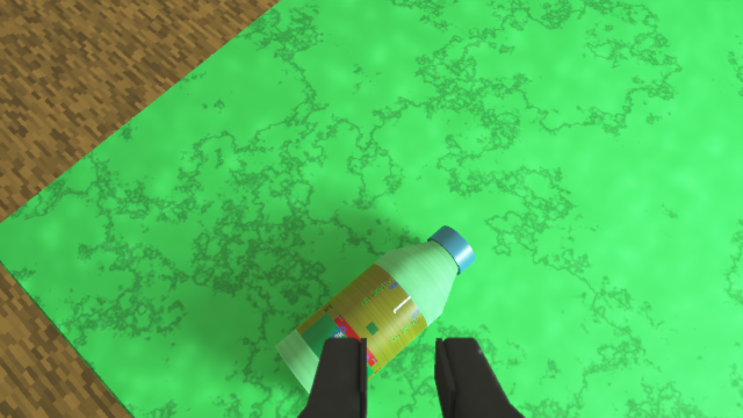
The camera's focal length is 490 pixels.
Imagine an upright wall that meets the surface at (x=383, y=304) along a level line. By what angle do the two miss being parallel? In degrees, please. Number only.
86
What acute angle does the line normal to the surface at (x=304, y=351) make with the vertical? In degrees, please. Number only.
19
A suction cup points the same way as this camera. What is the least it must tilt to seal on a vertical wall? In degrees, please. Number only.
68
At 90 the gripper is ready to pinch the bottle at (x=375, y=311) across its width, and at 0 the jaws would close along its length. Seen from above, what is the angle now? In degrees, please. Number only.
41
